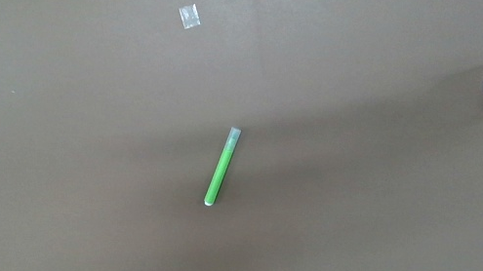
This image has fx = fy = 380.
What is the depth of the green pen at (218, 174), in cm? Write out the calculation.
True size ≈ 13.2 cm
Endpoints: (207, 205), (236, 127)
Size in the image = √((236 - 207)² + (205 - 127)²) = 83 px
Distance = focal length × true size / size in the image = 380 × 13.2 / 83 = 60.4 cm
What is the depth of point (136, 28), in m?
0.556
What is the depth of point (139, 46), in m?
0.561
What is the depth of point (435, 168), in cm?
56.2
